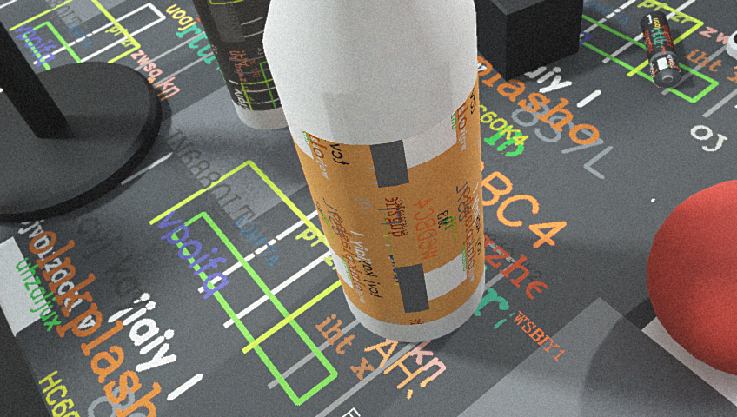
What's the depth to the battery at <660, 49>? around 36.5 cm
Looking at this photo, what's the depth of the spot at pixel <331, 390>? around 28.4 cm
How far does the camera sit from the spot at pixel <278, 102>? around 37.8 cm
In terms of distance from the camera, by what margin does the spot at pixel <54, 271> exceed the spot at pixel <278, 84>? around 14.5 cm
How far is the battery at <660, 49> to the spot at pixel <724, 240>? around 17.1 cm
